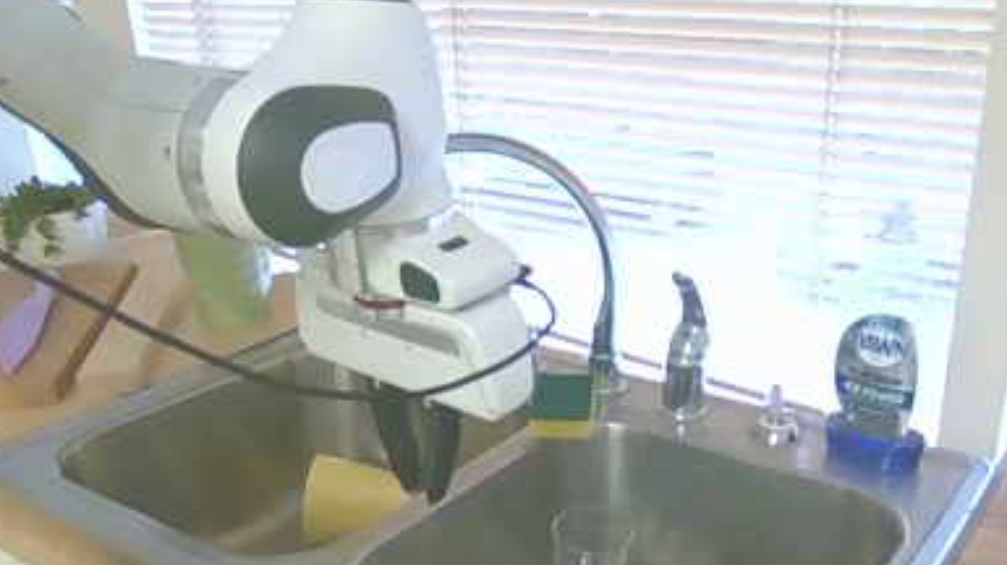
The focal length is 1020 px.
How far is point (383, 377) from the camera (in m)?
0.71
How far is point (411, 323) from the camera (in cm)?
66.5
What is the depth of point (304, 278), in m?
0.72
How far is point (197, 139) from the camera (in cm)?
53.0
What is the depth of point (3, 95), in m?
0.51
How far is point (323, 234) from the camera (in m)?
0.55
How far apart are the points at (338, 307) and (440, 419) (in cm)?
10.8
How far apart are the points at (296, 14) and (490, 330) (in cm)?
21.1
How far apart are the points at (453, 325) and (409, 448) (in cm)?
16.5
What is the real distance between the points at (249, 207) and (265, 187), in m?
0.01
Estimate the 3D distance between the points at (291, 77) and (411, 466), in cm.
31.7
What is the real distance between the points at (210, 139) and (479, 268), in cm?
17.2
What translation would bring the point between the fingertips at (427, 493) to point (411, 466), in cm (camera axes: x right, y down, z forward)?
-1.2, -1.9, 0.2
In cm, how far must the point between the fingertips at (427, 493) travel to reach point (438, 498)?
2.5
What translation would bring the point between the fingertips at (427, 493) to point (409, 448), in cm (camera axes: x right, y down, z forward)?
-1.3, -3.4, -0.6
